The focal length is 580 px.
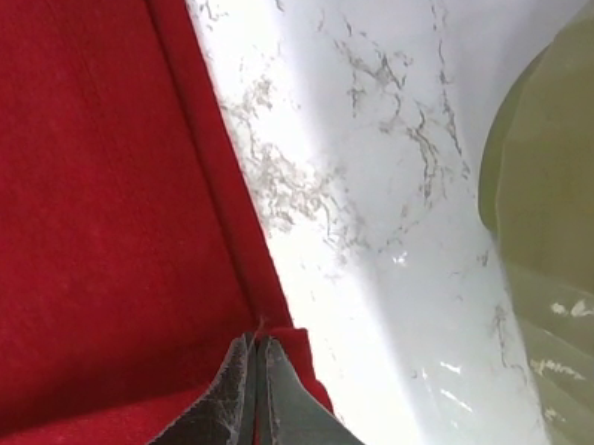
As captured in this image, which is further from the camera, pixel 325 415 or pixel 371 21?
pixel 371 21

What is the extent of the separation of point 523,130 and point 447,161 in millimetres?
36

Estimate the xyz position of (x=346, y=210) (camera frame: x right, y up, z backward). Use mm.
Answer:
(15, 3, -177)

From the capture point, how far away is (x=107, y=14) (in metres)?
0.16

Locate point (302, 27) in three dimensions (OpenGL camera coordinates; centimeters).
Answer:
(0.1, 5.5, -17.0)

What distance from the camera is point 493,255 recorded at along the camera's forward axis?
0.615ft

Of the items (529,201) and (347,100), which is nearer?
(529,201)

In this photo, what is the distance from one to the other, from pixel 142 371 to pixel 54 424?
31mm

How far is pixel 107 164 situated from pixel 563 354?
127 mm

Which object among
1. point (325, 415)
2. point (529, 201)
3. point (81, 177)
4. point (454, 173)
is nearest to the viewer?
point (325, 415)

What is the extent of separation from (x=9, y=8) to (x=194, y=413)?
12.2 cm

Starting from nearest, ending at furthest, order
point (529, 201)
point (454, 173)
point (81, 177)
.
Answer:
1. point (529, 201)
2. point (81, 177)
3. point (454, 173)

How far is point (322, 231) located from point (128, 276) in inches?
2.31

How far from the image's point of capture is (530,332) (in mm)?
155

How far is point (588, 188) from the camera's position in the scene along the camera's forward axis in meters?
0.12

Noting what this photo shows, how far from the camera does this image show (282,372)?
4.59 inches

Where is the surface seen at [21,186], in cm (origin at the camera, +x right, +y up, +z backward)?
(-7.6, 1.0, -15.9)

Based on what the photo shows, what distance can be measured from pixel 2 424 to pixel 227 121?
0.11 metres

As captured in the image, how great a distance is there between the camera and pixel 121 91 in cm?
16.1

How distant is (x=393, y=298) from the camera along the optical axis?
0.18 meters

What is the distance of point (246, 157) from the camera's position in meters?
0.17

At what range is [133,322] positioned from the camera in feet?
0.55

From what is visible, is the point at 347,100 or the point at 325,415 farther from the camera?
the point at 347,100
